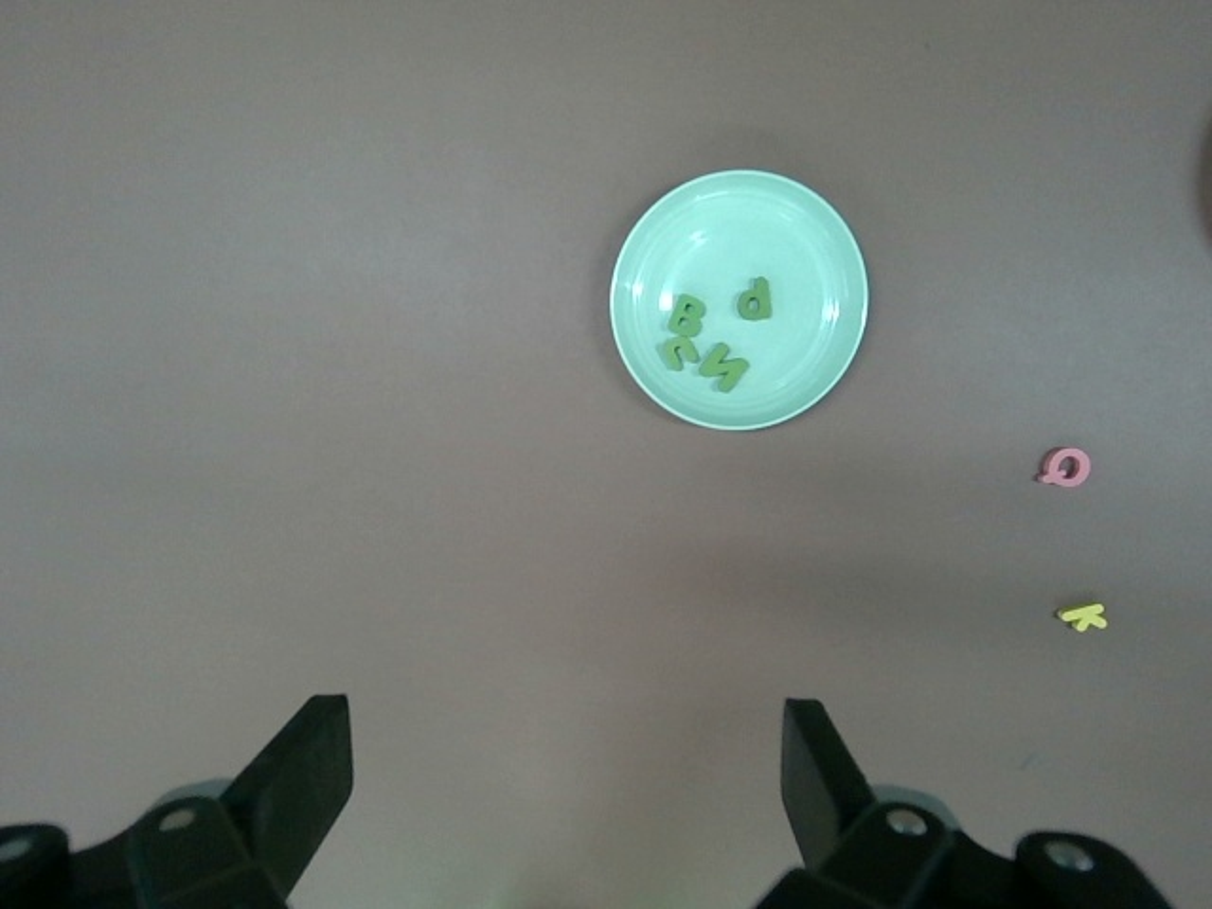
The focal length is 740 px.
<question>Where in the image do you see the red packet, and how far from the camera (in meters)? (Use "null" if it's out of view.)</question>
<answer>null</answer>
